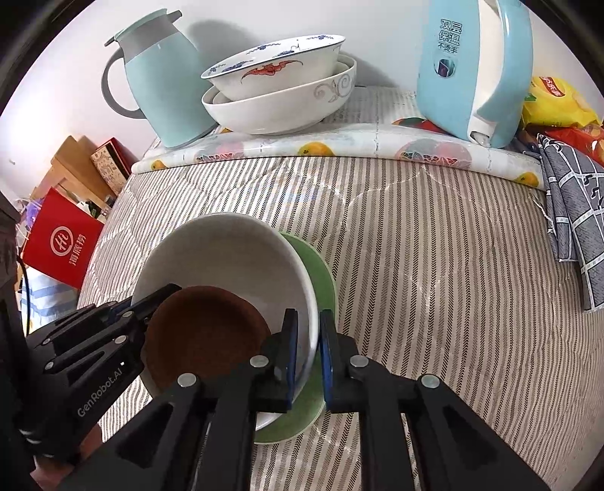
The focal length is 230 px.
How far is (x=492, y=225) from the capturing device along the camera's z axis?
6.62 inches

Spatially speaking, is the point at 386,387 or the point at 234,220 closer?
the point at 386,387

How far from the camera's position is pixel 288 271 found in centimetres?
12.3

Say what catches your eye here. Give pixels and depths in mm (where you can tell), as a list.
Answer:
- green plate (320, 275): 139 mm
- brown dish (204, 333): 120 mm
- white bowl (226, 252): 142 mm
- red bag (64, 242)

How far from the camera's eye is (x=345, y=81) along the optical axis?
0.187m

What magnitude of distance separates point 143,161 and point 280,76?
0.289 meters

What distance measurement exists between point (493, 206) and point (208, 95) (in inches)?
14.19

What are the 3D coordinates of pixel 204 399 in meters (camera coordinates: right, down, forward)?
(-0.034, 0.047, 0.061)

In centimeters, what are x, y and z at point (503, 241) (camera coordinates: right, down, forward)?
(18.4, -1.5, 15.9)

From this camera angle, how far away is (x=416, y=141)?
0.190 meters

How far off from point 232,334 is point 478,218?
225mm

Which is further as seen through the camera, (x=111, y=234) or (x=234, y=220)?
(x=111, y=234)

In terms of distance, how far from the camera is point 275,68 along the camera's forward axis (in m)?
0.163

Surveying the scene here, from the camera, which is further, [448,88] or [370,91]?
[370,91]

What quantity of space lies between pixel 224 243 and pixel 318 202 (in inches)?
4.12

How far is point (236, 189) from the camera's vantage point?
0.795 feet

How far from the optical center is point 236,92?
0.196 meters

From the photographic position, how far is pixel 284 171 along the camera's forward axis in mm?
238
